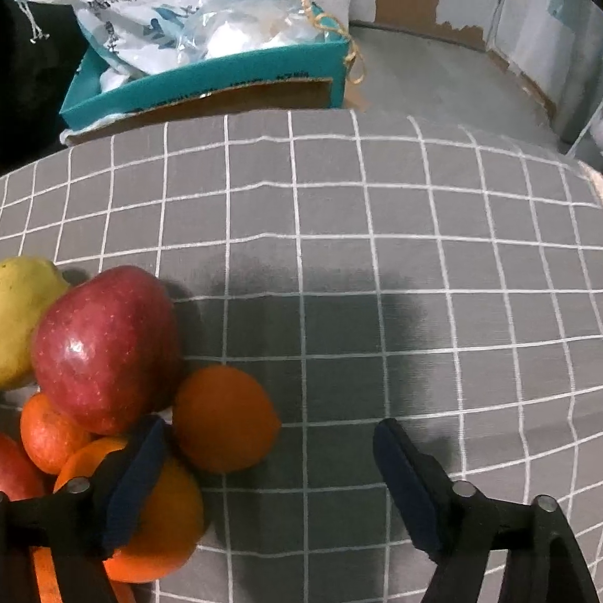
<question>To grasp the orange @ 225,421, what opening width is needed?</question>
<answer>About 4.0cm</answer>
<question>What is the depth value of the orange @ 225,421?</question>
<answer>About 11.7cm</answer>
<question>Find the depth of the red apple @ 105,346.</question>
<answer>About 10.0cm</answer>
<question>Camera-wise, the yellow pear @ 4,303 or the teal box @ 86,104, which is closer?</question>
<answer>The yellow pear</answer>
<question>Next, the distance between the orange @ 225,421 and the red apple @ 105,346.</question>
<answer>About 5.1cm</answer>
